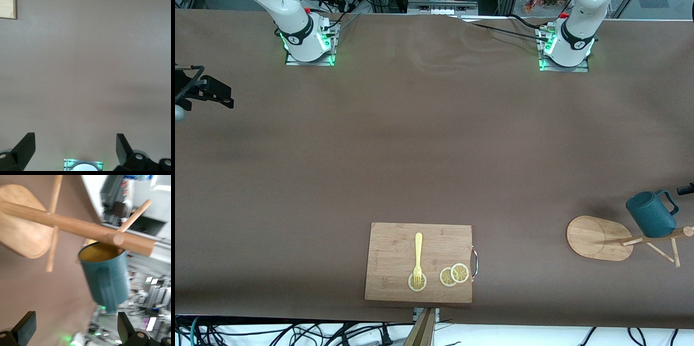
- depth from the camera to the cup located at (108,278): 8.1 inches
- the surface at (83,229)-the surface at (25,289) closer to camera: The surface at (83,229)
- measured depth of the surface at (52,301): 25.1 inches
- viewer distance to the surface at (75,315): 44.2 inches
